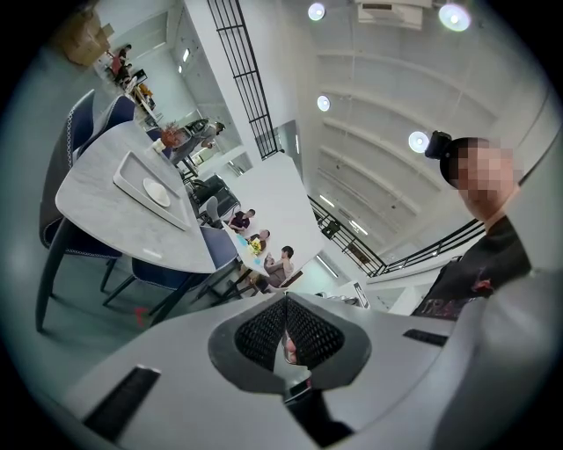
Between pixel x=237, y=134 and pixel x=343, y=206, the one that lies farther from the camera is pixel x=343, y=206.
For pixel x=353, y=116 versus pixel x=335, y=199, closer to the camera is pixel x=353, y=116.
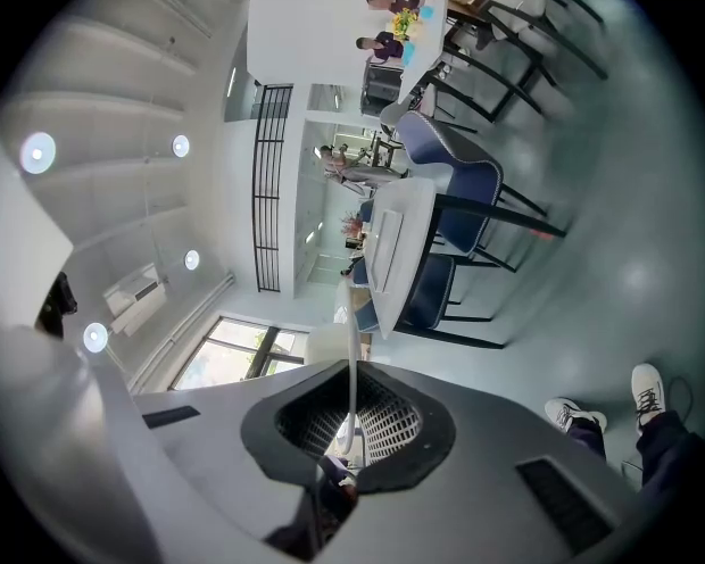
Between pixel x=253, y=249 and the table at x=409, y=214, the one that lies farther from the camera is pixel x=253, y=249.
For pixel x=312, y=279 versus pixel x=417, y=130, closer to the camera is pixel x=417, y=130.
